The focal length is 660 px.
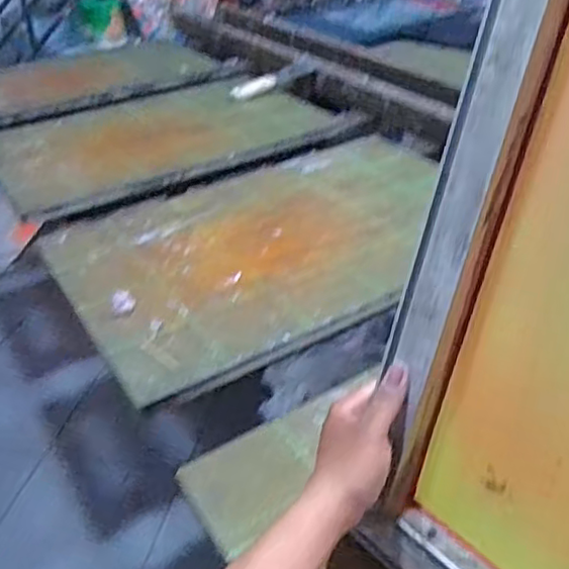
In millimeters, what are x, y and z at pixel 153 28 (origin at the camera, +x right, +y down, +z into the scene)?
(-468, -912, 2331)

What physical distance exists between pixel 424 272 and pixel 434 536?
7.23 inches

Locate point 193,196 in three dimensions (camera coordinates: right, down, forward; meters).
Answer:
(-0.137, -0.133, 0.996)

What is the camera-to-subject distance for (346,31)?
164.4 cm

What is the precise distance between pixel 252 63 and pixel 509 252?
1.224m

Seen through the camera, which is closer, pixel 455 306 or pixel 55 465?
pixel 455 306

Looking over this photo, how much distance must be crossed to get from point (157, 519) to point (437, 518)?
1.270 meters

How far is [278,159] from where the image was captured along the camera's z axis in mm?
1106

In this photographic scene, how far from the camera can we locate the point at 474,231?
1.305 ft

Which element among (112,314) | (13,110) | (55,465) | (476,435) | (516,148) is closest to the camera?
(516,148)

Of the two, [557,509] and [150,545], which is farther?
[150,545]

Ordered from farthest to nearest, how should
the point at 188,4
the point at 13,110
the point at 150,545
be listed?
the point at 188,4, the point at 150,545, the point at 13,110

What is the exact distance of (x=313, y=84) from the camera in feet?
4.332

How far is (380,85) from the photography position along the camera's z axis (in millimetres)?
1264

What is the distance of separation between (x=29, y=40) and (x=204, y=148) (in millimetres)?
1465

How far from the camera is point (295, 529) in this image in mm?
399

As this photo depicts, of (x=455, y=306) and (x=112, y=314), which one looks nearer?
(x=455, y=306)

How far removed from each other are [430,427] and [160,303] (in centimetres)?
39.5

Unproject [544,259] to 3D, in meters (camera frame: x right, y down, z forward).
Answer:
(0.156, -0.015, 0.385)

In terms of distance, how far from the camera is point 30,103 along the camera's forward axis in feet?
4.705

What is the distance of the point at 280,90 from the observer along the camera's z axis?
4.360 feet

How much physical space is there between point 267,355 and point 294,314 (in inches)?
2.74

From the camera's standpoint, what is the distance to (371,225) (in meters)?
0.885
